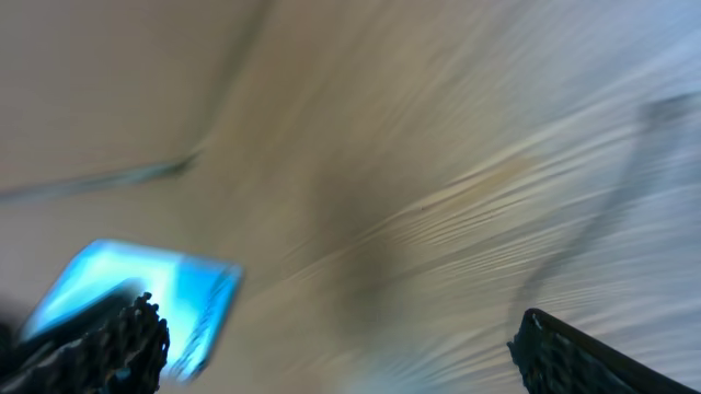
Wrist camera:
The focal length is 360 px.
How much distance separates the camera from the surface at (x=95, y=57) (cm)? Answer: Somewhere near 50.3 cm.
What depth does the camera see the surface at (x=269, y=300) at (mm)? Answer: About 764 mm from the camera.
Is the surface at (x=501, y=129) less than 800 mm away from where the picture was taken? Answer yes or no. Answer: yes
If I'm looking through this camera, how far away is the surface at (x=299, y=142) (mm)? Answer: Roughly 565 mm from the viewpoint.
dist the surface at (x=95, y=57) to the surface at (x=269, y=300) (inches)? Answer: The distance is about 21.0 in.
